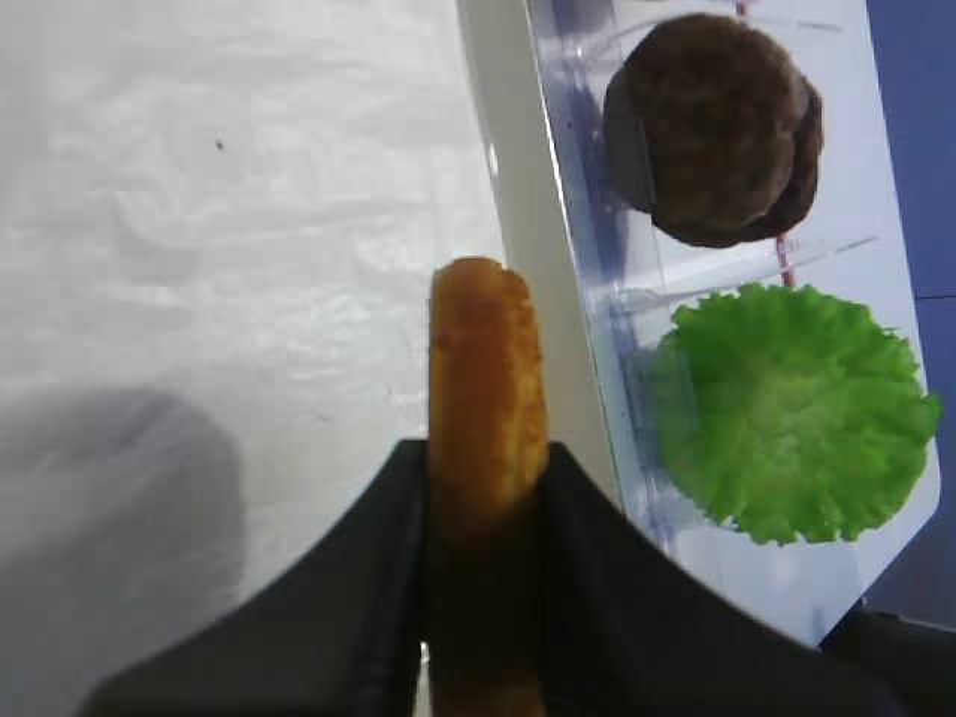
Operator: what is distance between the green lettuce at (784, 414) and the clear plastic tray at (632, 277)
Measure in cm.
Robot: 9.1 cm
